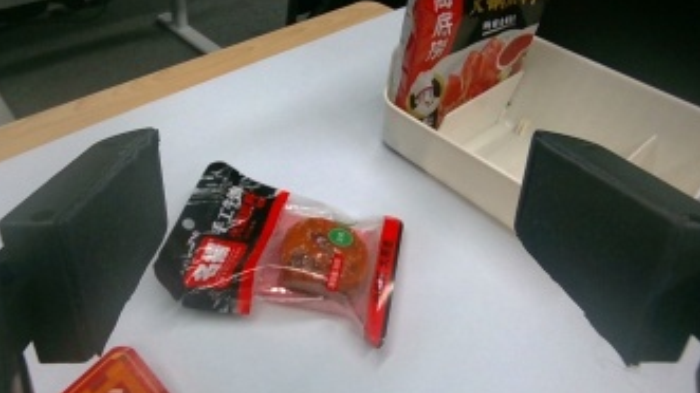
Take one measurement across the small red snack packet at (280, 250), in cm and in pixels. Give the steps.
Real size ~ 15.1 cm
Opposite edges: (175, 229), (394, 274)
Apparent size = sqrt((394 - 175)**2 + (274 - 229)**2) = 224 px
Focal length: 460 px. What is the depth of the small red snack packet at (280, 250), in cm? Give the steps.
Depth = focal length * real size / apparent size = 460 * 15.1 / 224 = 31.0 cm
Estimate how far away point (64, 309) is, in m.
0.07
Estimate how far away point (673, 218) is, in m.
0.07
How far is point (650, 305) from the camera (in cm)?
7.0
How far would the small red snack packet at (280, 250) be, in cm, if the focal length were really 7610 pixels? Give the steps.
Depth = focal length * real size / apparent size = 7610 * 15.1 / 224 = 513.0 cm
